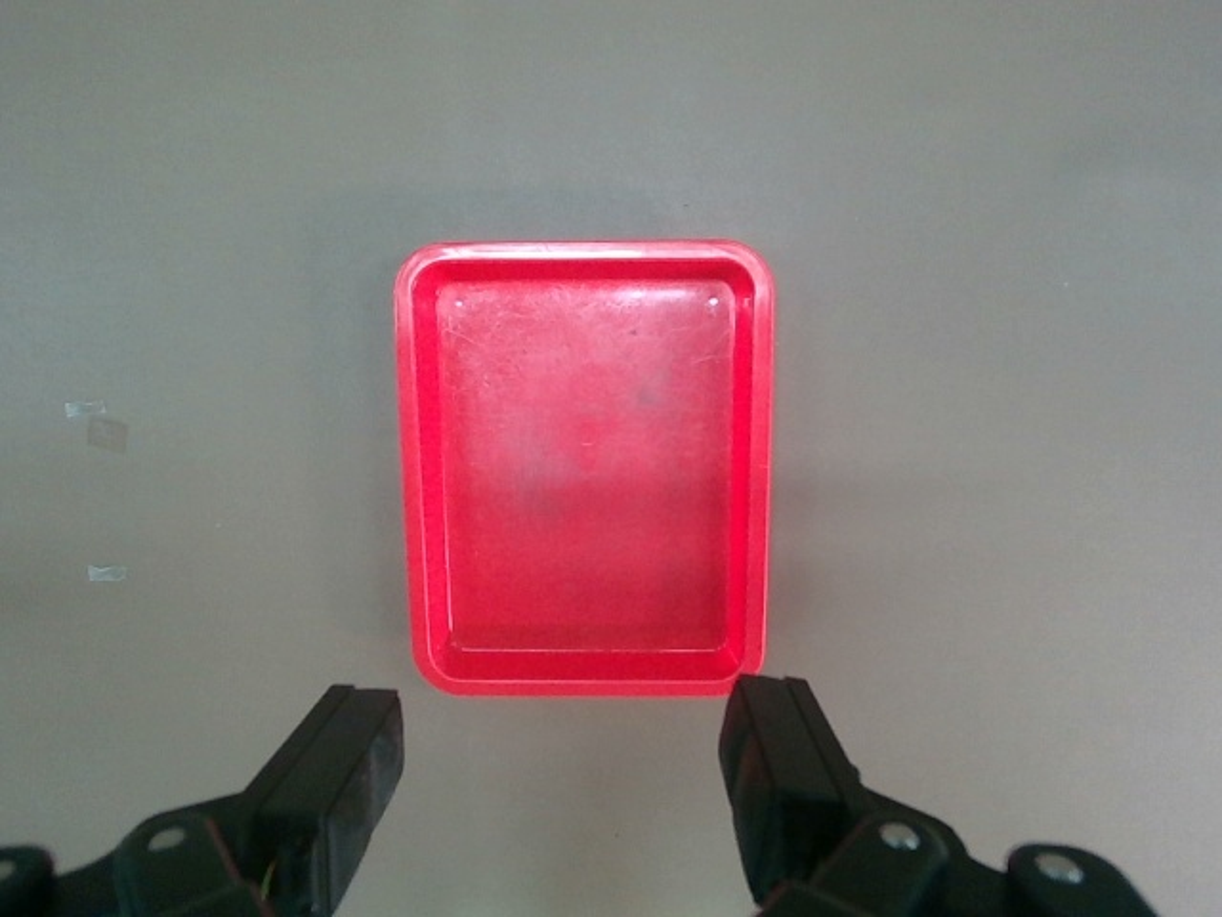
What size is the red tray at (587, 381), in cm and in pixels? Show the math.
Actual span ≈ 33.2 cm
Edges: (584, 243), (584, 692)
Span in the image = 692 - 243 = 449 px
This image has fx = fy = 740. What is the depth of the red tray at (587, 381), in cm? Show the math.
Depth = focal length × actual span / span in the image = 740 × 33.2 / 449 = 54.7 cm
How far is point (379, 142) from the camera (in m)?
0.531
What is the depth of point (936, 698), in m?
0.587
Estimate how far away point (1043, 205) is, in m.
0.526
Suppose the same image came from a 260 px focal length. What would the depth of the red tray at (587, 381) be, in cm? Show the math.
Depth = focal length × actual span / span in the image = 260 × 33.2 / 449 = 19.2 cm
